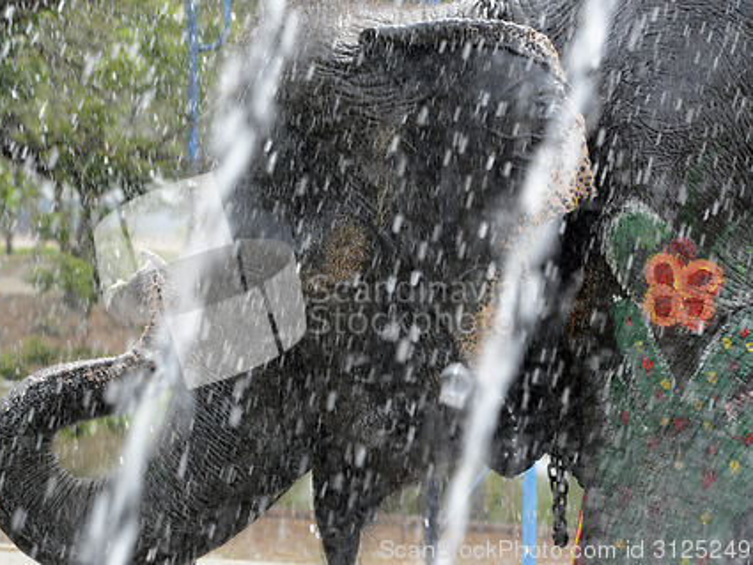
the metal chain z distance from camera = 3.44 m
